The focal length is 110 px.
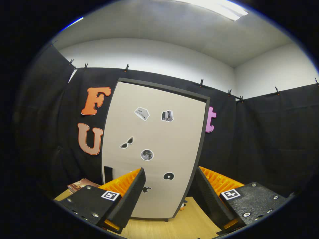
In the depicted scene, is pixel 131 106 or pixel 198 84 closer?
pixel 131 106

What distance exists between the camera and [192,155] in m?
0.378

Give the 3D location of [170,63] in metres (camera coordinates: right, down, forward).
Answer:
(0.117, -0.804, 1.191)

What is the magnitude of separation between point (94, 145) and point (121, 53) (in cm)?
131.0

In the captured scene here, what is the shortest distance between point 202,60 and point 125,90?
1438mm

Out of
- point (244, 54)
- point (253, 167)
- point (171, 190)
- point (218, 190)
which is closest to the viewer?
point (218, 190)

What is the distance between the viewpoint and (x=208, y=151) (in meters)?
0.959

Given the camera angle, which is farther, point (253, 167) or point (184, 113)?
point (253, 167)

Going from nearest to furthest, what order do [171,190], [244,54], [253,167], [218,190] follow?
[218,190], [171,190], [253,167], [244,54]

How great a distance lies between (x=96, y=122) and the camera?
0.894 meters

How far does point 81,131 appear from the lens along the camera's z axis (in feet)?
2.798

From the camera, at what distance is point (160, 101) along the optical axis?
38.7 centimetres

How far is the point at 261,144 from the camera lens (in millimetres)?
569

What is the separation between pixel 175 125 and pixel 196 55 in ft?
4.909

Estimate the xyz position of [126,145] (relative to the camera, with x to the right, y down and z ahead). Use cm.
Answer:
(-11.5, 10.2, 35.9)

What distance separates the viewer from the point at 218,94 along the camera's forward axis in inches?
41.50

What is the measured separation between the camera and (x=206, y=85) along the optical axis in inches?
45.24

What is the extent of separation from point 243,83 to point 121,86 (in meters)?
1.495

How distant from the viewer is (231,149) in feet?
2.975

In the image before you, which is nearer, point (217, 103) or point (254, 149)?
point (254, 149)

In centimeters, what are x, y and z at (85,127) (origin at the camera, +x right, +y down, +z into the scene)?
(-70.8, 8.2, 86.6)

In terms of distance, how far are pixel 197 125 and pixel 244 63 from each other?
169.1 cm

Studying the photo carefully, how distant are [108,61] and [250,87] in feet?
5.974
